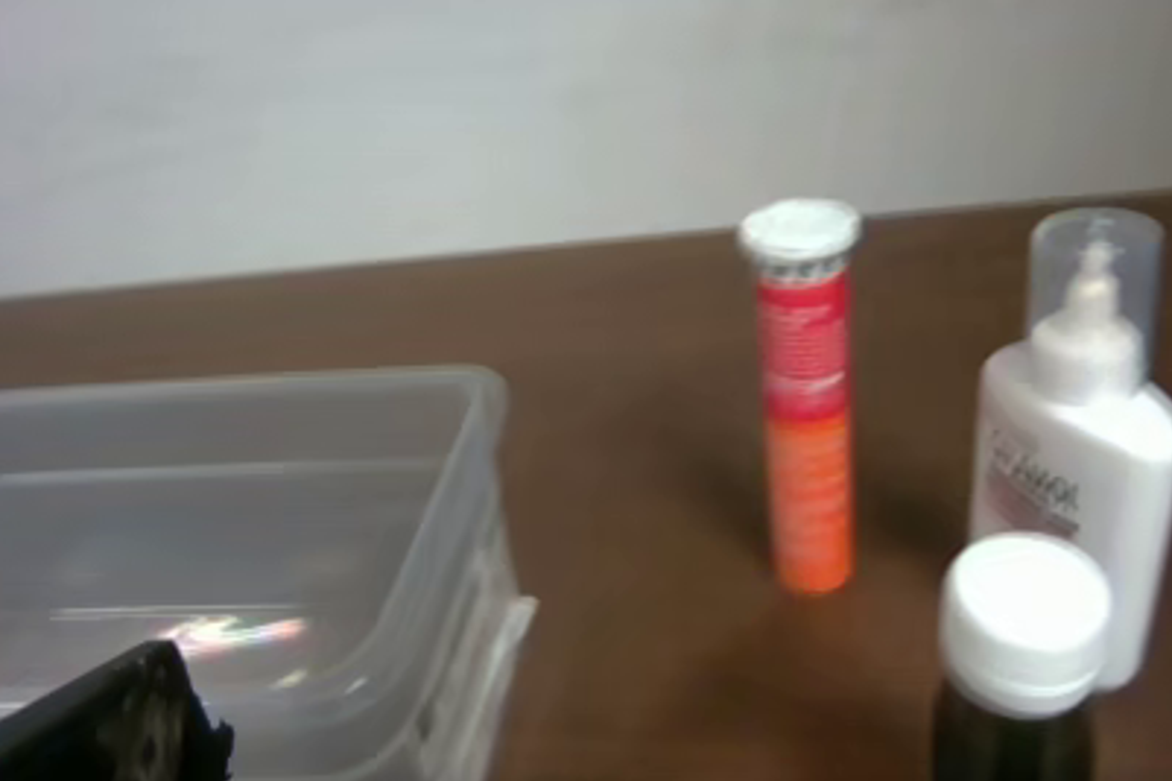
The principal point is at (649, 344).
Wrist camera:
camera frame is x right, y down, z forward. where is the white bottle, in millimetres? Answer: (111, 23, 242)
